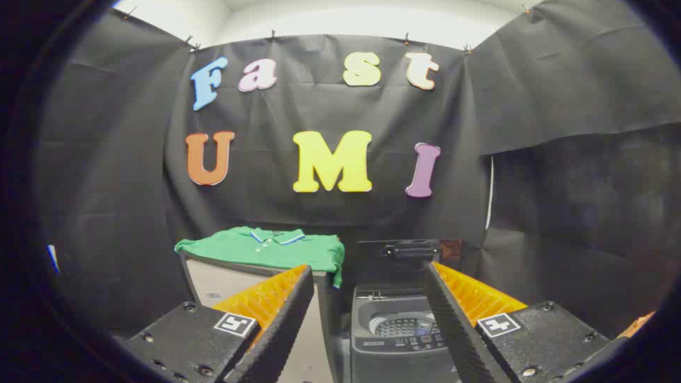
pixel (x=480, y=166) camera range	94.6cm
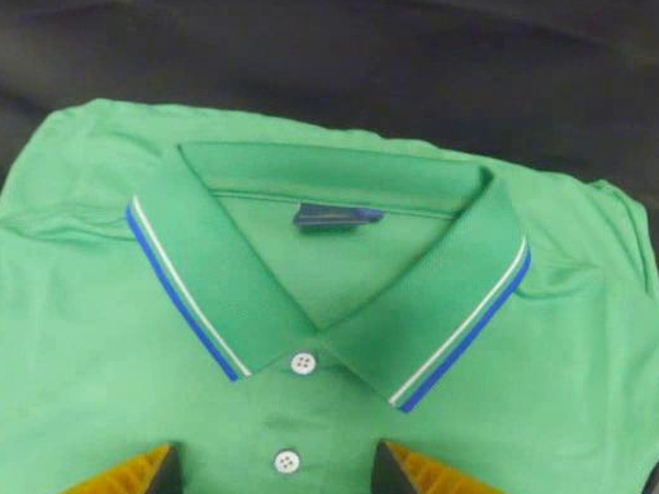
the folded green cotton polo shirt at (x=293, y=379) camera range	12.9cm
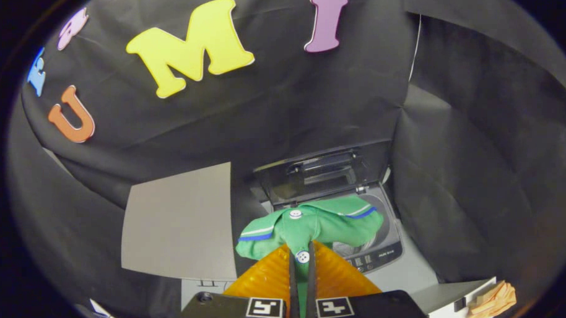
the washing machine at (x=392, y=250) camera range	47.1cm
